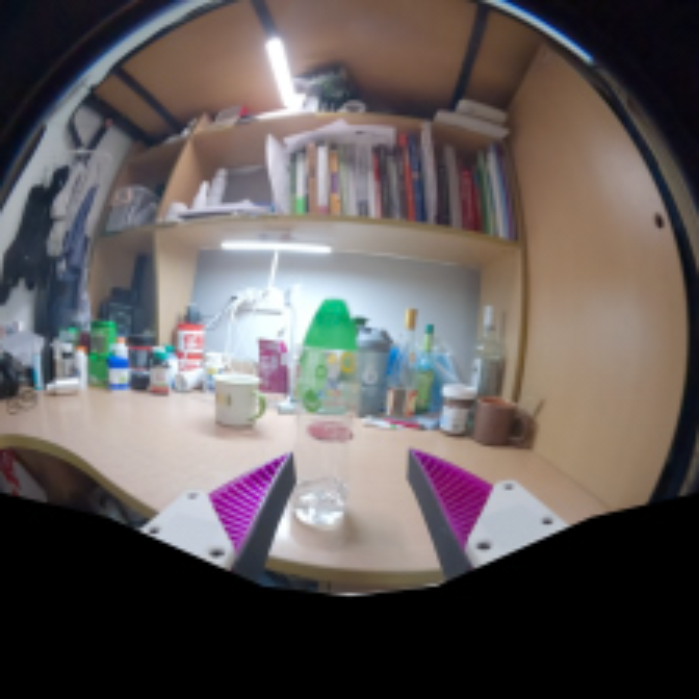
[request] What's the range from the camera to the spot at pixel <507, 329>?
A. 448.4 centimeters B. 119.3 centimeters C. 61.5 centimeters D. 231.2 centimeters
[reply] C.
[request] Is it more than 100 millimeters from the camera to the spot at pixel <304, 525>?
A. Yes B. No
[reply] A.
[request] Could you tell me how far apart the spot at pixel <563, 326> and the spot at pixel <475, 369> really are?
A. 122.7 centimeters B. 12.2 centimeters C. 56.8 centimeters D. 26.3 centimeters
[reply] D.
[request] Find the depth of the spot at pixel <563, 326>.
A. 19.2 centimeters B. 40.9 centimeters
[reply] B.
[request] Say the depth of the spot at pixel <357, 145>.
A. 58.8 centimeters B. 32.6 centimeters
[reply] A.
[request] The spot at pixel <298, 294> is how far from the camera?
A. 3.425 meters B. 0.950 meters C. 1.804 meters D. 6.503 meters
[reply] B.
